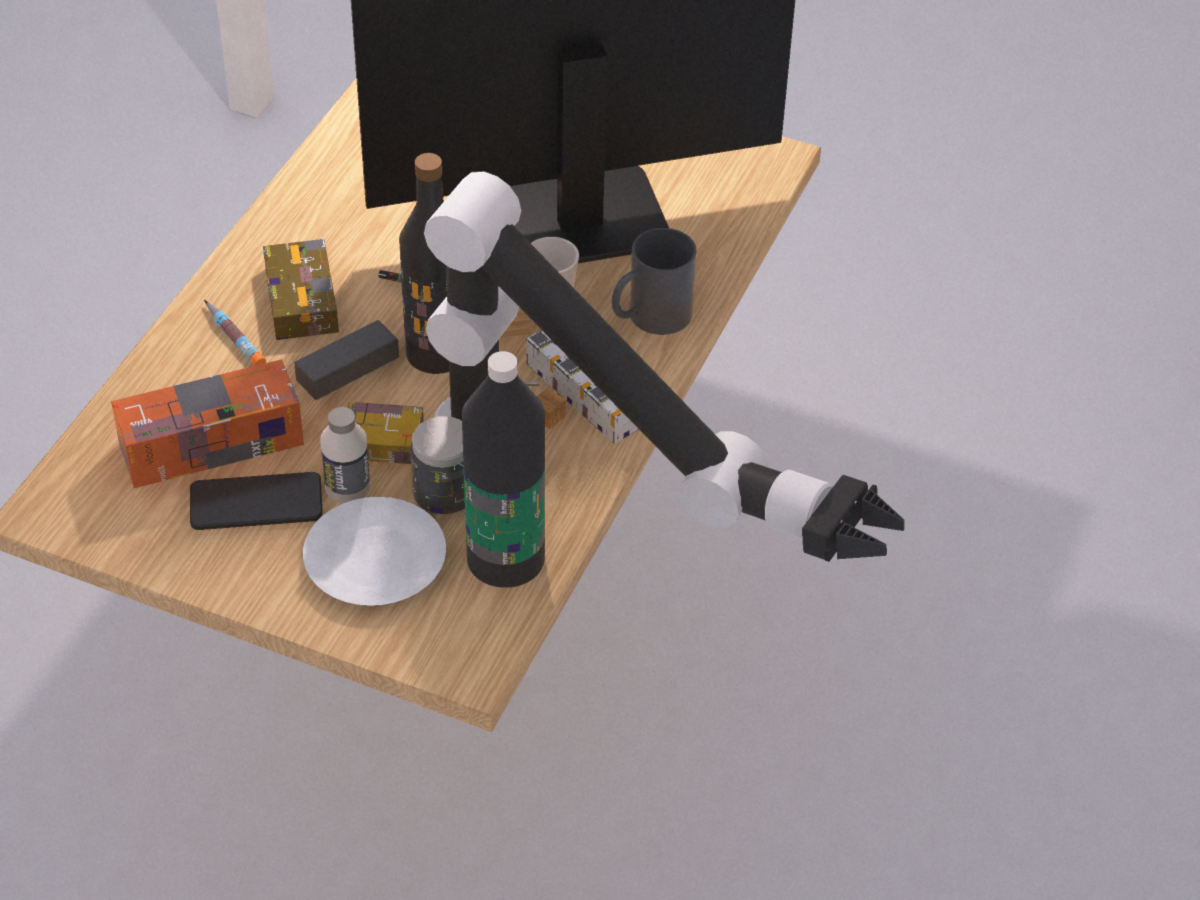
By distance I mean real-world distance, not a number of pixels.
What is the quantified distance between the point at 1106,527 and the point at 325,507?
1391mm

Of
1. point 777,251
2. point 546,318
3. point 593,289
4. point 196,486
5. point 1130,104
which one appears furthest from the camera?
point 1130,104

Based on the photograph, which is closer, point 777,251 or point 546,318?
point 546,318

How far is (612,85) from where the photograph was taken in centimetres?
284.3

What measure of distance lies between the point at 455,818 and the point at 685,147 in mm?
956

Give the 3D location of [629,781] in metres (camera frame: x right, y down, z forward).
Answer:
(0.041, 0.457, 3.176)

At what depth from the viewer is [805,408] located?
12.046 feet

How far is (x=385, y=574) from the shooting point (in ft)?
8.440

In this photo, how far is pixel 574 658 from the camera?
3.320 metres

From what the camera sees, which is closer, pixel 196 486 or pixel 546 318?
pixel 546 318

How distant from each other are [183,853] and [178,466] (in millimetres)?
675

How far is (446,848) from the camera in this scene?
3.096m

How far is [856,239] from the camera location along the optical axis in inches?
155.49

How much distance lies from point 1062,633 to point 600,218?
0.971 m

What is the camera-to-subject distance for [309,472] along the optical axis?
2.670 meters

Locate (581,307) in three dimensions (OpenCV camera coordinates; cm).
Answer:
(-2.0, -15.4, 249.6)

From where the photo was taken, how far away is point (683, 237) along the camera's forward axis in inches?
111.01
